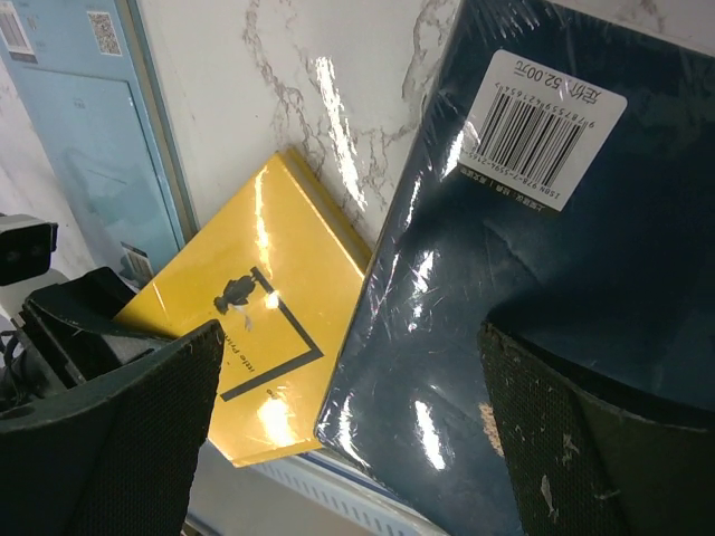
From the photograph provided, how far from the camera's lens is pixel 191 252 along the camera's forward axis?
0.249 metres

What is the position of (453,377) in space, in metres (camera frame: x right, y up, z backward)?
(0.039, -0.043, -0.173)

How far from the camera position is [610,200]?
0.109 m

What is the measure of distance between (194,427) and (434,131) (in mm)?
109

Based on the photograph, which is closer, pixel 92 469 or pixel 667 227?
pixel 92 469

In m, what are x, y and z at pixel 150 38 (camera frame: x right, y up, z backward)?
(-0.101, 0.113, -0.212)

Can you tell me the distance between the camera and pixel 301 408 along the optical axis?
0.273 m

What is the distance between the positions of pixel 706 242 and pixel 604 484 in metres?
0.065

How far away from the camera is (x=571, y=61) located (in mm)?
101

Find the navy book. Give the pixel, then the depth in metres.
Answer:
(504,258), 0.134 metres

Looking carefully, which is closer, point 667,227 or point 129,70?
point 667,227

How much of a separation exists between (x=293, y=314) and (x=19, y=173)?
34.4 centimetres

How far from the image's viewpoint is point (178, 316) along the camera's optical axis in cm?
28.4

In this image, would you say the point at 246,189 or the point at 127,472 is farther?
the point at 246,189

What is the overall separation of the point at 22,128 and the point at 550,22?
40.4 centimetres

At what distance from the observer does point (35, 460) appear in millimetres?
62

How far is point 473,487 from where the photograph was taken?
0.642 ft

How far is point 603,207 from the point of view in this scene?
4.35 inches
